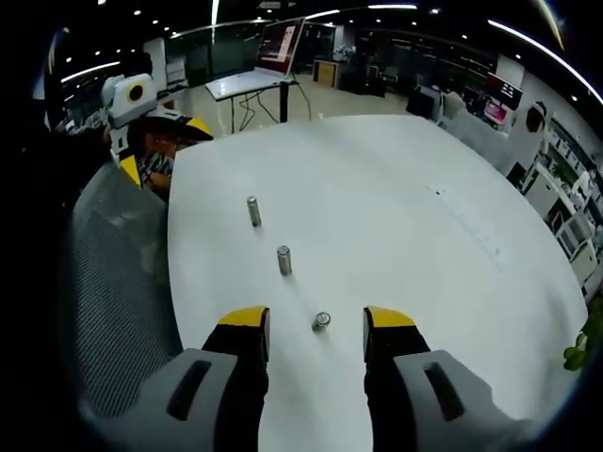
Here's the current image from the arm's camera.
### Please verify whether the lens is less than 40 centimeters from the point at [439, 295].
Yep

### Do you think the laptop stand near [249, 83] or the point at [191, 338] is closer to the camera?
The point at [191, 338]

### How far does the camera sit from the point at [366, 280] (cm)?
27.5 centimeters

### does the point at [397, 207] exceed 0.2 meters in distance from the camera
Yep

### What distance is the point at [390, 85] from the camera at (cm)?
369.4 centimeters

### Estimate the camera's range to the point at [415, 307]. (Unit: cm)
24.3 centimeters

